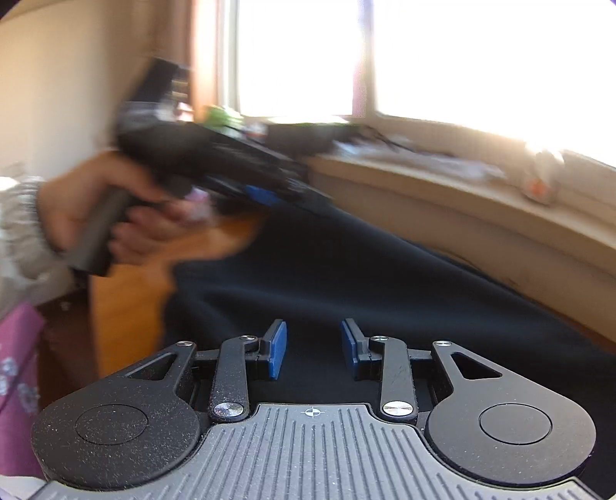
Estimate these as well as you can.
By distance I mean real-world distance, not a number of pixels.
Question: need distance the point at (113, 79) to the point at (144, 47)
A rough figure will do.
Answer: 26 cm

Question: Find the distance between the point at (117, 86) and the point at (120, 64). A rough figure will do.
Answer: 15 cm

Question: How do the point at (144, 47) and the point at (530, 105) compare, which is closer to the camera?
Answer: the point at (530, 105)

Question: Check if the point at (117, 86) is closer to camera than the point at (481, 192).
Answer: no

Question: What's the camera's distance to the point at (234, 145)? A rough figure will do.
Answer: 19 cm

